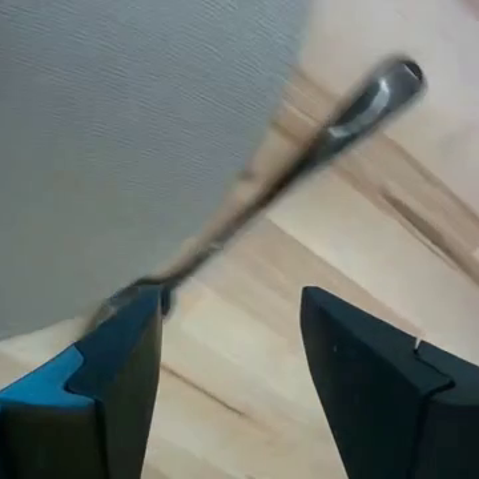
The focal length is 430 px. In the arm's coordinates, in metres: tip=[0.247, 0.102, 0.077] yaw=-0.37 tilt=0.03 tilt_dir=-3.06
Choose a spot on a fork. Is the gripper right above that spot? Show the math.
Fork: at (282, 186)
Where the gripper would land: (229, 204)
Gap right in the picture ≈ 0.023 m
Gap up in the picture ≈ 0.008 m
Picture right, in the arm's axes = (cos(yaw), sin(yaw)) = (cos(-0.37), sin(-0.37)) = (0.932, -0.362)
Picture up, in the arm's axes = (-sin(yaw), cos(yaw)) = (0.362, 0.932)
Move = gap right × picture right + gap up × picture up = 0.023 × (0.932, -0.362) + 0.008 × (0.362, 0.932) = (0.024, -0.001) m
New position = tip + move = (0.247, 0.102) + (0.024, -0.001) = (0.271, 0.101) m
Length of the move = √(0.024² + (-0.001)²) = 0.024 m
Lined up (within 0.02 m)? 0.024 ≥ 0.02, so no
